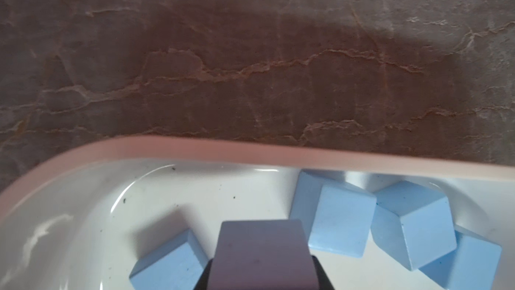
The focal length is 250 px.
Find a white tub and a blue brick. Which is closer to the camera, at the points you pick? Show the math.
White tub: at (35, 289), depth: about 8.4 cm
Blue brick: at (332, 206), depth: about 11.5 cm
Compare the depths: 8.4 < 11.5
Closer to the camera: white tub
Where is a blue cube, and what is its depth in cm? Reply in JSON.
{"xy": [165, 274], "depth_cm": 11.6}
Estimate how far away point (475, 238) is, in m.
0.133
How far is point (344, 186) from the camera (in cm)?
11.9
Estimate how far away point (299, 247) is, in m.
0.081
